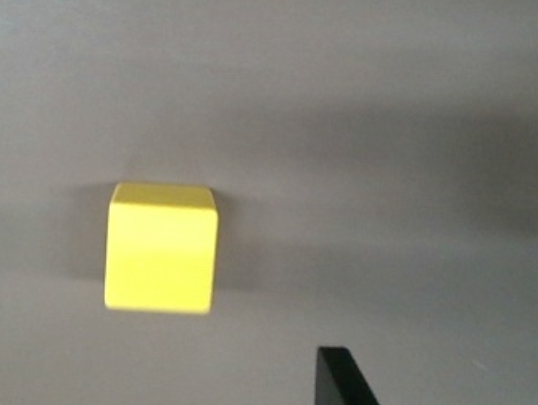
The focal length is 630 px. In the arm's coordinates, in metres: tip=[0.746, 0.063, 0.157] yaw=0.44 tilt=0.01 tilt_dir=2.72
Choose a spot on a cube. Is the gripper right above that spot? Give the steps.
Cube: pixel (161, 247)
Spot straight below the gripper: (155, 240)
Gap right in the image ≈ 0.003 m
Gap up in the image ≈ -0.004 m
Image right, in the arm's axes = (cos(yaw), sin(yaw)) = (cos(0.44), sin(0.44)) = (0.905, 0.426)
Image up, in the arm's axes = (-sin(yaw), cos(yaw)) = (-0.426, 0.905)
Move = gap right × image right + gap up × image up = 0.003 × (0.905, 0.426) + (-0.004) × (-0.426, 0.905) = (0.004, -0.002) m
Target = tip + move = (0.746, 0.063) + (0.004, -0.002) = (0.750, 0.061) m
Length of the move = √(0.004² + (-0.002)²) = 0.004 m
Lined up (within 0.02 m)? 0.004 < 0.02, so yes
